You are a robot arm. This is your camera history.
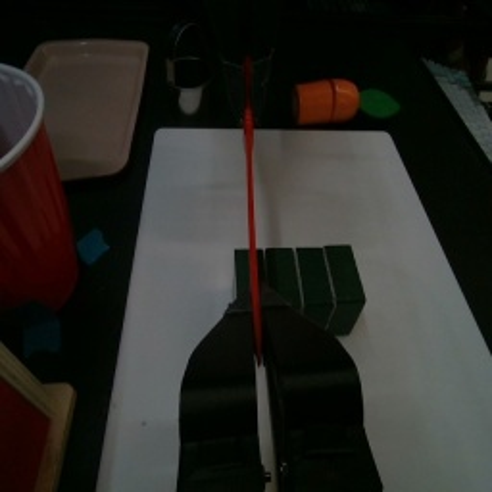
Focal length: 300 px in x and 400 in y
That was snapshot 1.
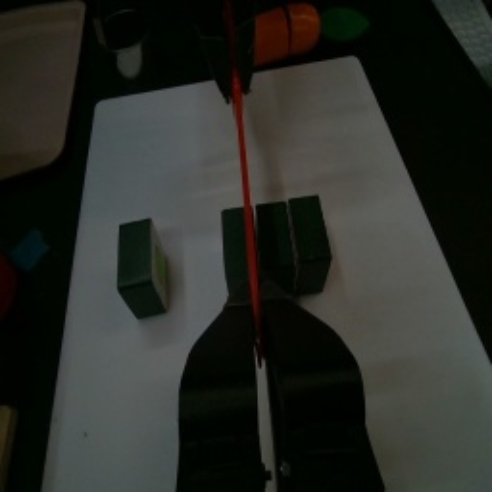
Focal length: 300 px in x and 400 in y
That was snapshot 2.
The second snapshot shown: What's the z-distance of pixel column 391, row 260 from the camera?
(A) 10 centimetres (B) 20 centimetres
B
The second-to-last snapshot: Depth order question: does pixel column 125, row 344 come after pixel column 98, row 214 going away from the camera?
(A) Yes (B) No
B
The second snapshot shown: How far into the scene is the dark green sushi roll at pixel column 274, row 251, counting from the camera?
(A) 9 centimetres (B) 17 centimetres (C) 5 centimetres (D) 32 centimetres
B
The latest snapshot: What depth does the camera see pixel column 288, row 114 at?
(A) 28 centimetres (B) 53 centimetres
A
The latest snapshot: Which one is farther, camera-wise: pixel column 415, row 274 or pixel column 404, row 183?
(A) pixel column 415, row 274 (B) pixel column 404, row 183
B
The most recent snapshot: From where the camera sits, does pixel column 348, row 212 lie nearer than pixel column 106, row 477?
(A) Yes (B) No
B
